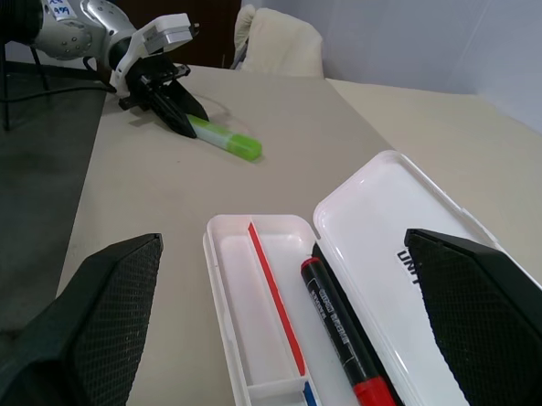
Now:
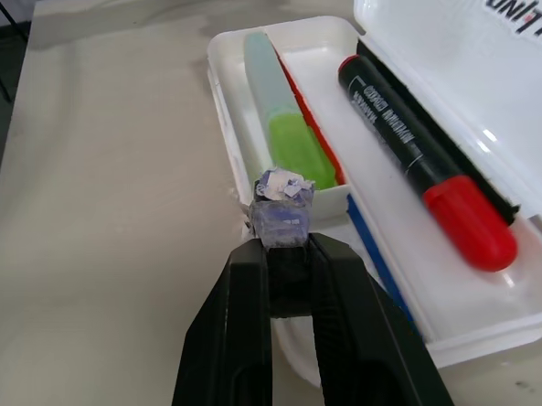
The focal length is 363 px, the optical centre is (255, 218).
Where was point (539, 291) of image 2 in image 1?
out of view
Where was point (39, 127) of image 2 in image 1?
[80, 237]
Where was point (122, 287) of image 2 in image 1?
hidden
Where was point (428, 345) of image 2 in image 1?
out of view
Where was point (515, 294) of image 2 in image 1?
out of view
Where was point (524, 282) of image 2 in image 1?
out of view
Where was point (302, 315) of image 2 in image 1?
on the gripper
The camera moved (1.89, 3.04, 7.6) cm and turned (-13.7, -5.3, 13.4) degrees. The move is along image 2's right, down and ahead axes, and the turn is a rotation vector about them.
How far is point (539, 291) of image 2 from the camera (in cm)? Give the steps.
In image 1: out of view, so can't triangulate
Estimated depth ~ 12.8 cm
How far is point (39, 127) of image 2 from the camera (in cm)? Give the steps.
In image 1: (80, 237)
Lens distortion: small
Without the rotation = (80, 237) rotated by (13.7, 5.3, -13.4) degrees = (118, 186)
Disparity in x = 118 - 39 = 79 px
Pixels from centre = 118 - 255 = -137 px
Depth = (focal length * move right - pixels from centre * move ahead) / disparity = (363 * 1.89 - (-137) * 7.6) / 79 = (686.07 - (-1041.2)) / 79 = 1727.27 / 79 = 21.9 cm
